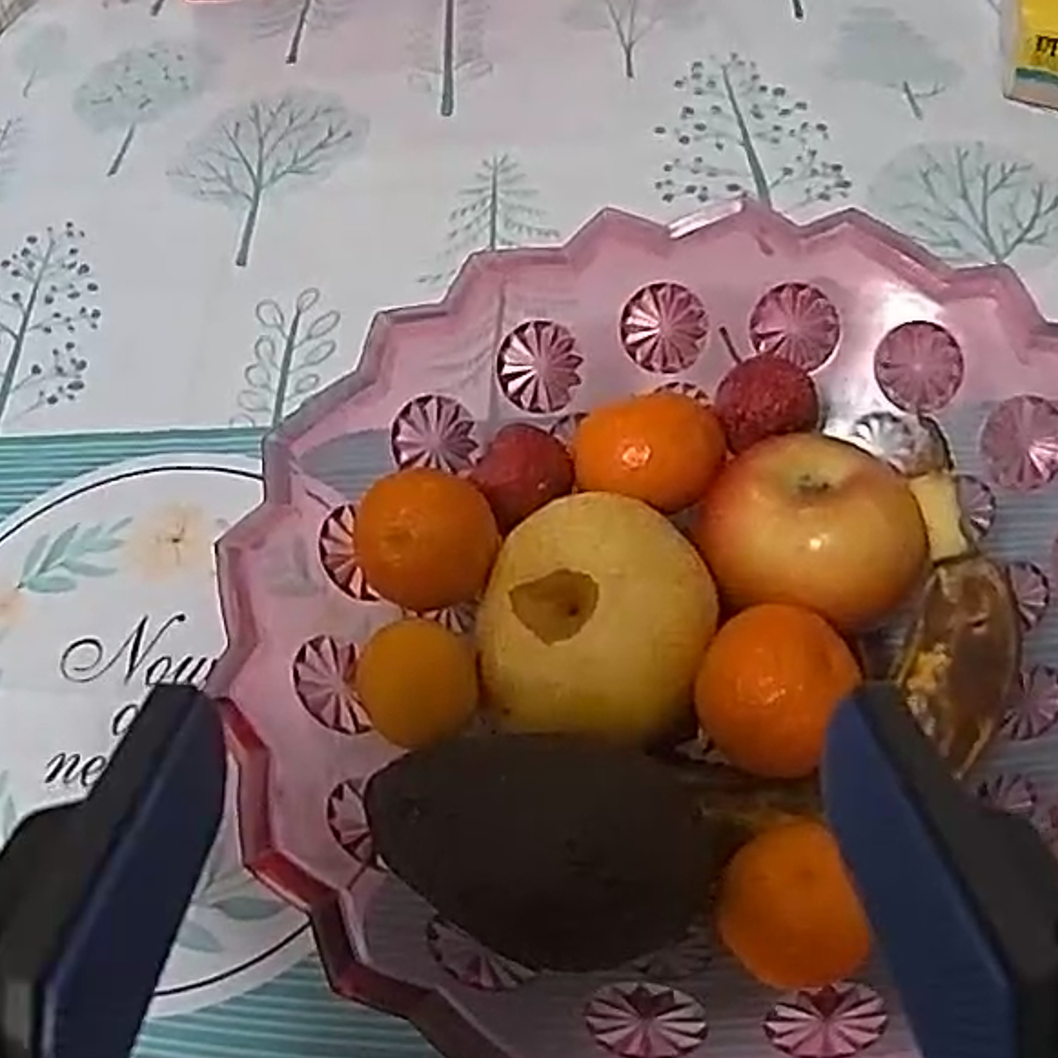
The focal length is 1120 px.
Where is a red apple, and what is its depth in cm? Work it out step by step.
Location: (813, 527)
Endpoints: (699, 505), (929, 554)
Span in the image = sqrt((929 - 699)^2 + (554 - 505)^2) = 235 px
Actual span: about 6.6 cm
Distance = focal length * actual span / span in the image = 1120 * 6.6 / 235 = 31.5 cm
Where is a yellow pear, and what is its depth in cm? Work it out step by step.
Location: (594, 641)
Endpoints: (479, 603), (714, 628)
Span in the image = sqrt((714 - 479)^2 + (628 - 603)^2) = 236 px
Actual span: about 6.3 cm
Distance = focal length * actual span / span in the image = 1120 * 6.3 / 236 = 29.9 cm
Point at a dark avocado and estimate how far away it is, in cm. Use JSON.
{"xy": [549, 851], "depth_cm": 22.6}
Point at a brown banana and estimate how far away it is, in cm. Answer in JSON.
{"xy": [967, 651], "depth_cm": 27.3}
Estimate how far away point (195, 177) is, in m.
0.510
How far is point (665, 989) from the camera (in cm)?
24.1
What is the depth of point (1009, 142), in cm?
46.8
